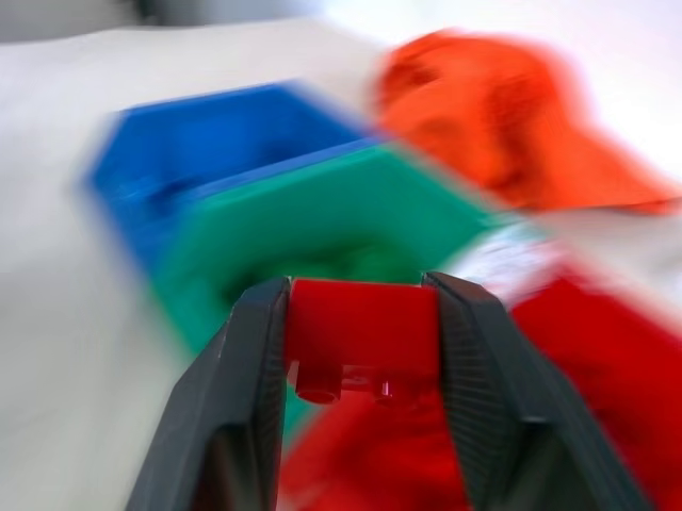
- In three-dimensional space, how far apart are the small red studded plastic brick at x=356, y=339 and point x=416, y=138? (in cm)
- Around 30.8 cm.
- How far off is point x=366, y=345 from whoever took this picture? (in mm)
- I'd say 84 mm.
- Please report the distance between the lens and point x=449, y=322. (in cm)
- About 8.1 cm from the camera.
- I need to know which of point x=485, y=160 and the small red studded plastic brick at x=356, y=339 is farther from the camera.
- Point x=485, y=160 is further away.
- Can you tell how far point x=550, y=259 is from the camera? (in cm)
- 20.6 cm, roughly.
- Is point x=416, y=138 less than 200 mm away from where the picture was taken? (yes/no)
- No.
